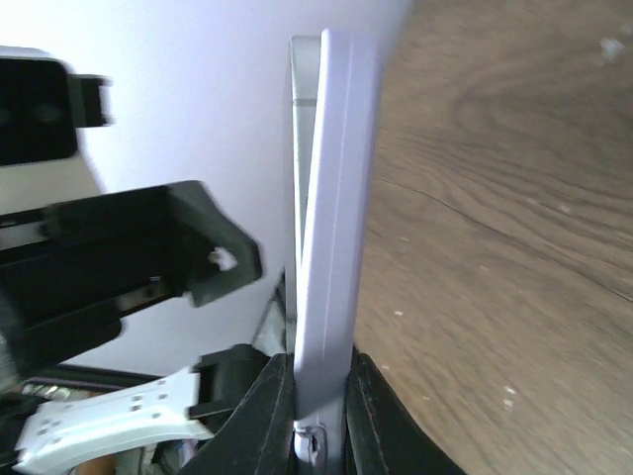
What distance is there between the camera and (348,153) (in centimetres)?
7.0

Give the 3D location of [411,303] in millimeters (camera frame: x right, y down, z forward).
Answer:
(95, 64, 375)

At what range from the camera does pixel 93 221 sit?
0.174m

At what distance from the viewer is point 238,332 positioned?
2.443 feet

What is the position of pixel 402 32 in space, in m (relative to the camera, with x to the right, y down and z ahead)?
(0.127, -0.297, 0.554)

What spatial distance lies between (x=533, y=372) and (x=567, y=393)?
0.024 metres

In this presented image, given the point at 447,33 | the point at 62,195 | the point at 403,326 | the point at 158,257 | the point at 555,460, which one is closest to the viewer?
the point at 62,195

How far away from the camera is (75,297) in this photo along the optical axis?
17.6cm

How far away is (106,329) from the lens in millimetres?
181

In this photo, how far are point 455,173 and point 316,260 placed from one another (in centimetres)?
33.1

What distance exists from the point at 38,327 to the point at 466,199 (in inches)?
12.71

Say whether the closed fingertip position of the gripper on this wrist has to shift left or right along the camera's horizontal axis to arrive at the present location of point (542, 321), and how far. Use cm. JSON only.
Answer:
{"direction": "right", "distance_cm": 14.9}

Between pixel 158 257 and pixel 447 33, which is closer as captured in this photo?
pixel 158 257

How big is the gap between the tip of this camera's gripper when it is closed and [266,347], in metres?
0.610

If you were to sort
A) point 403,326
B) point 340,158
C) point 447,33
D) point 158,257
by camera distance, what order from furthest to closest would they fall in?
point 447,33, point 403,326, point 158,257, point 340,158

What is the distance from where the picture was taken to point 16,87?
14.7 centimetres

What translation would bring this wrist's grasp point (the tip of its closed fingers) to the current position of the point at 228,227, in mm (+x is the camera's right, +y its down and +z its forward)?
(-37, -39, 65)

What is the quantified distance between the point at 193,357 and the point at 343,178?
747 millimetres

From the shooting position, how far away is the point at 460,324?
1.031 feet

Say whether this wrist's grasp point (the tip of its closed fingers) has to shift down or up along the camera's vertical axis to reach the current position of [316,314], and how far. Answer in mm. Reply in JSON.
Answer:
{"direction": "up", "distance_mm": 20}

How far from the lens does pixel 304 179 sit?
0.087 metres

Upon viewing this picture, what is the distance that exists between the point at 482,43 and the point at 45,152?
0.395 metres

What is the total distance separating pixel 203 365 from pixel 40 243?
0.264m

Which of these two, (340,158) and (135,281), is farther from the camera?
(135,281)

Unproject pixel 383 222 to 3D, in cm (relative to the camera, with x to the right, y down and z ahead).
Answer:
(8.2, -1.8, 45.9)

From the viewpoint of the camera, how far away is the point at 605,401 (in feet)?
0.687

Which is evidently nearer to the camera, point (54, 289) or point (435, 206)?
point (54, 289)
